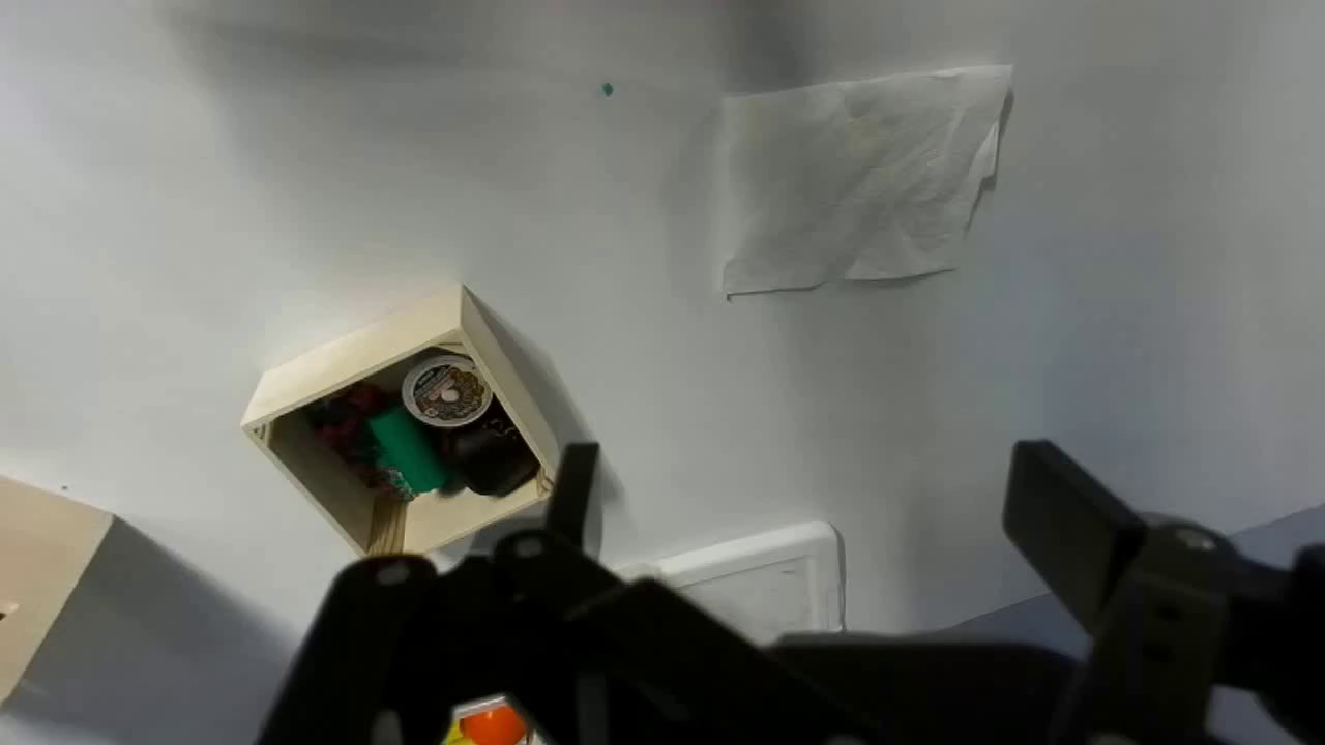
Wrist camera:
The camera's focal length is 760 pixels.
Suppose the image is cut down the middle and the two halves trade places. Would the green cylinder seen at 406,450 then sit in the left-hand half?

no

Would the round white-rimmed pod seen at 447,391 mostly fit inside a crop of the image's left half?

yes

